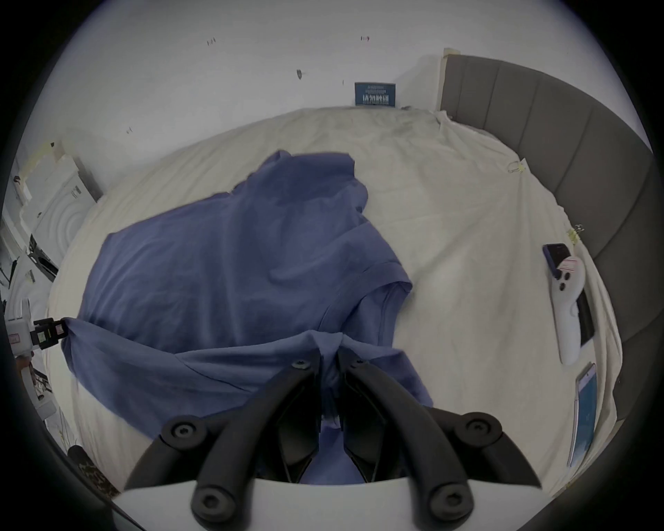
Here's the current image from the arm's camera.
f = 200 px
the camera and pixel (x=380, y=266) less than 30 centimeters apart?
yes
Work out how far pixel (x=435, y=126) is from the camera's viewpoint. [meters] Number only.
0.417
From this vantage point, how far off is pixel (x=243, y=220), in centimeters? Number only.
21.7
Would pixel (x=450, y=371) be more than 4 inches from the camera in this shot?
yes
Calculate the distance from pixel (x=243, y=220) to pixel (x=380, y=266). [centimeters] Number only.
16.7
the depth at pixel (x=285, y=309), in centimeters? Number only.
16.4
